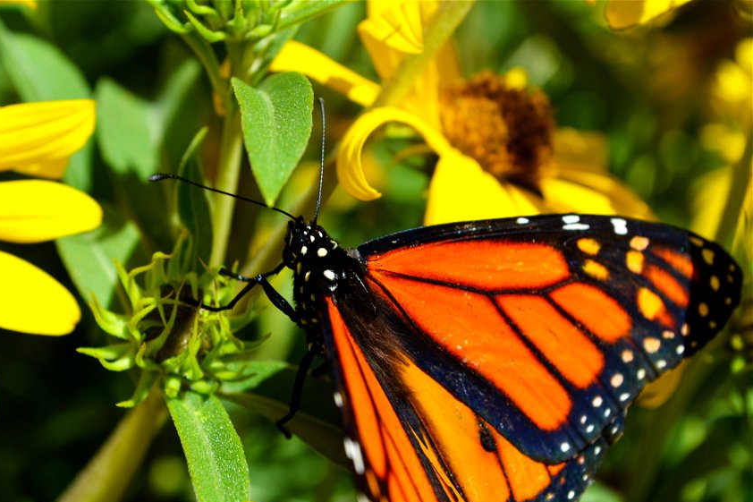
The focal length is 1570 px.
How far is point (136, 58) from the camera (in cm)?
24.2
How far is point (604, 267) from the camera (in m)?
0.18
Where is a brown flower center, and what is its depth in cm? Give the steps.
Pixel: (500, 127)
Endpoints: (449, 88), (547, 165)
Apparent span = √((547 - 449)² + (165 - 88)²) = 125 px
True span ≈ 1.7 cm
Depth = focal length · true span / apparent span = 1570 · 1.7 / 125 = 21.4 cm
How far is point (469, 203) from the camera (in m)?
0.20
